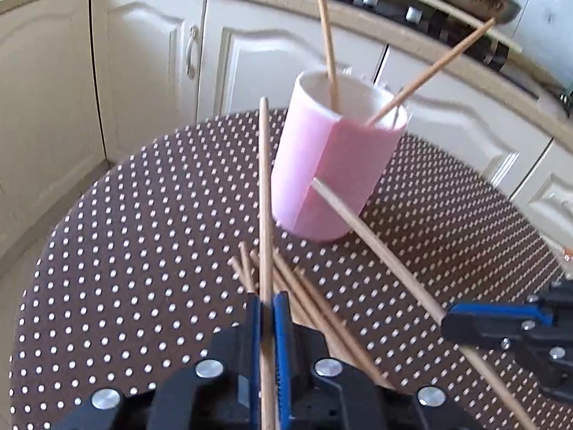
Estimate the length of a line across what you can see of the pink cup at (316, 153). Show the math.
True size ≈ 7.6 cm
Edge pixels: (279, 144), (382, 171)
Apparent size = √((382 - 279)² + (171 - 144)²) = 106 px
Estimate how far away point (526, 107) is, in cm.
47.2
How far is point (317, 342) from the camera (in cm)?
9.4
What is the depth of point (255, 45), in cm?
66.0
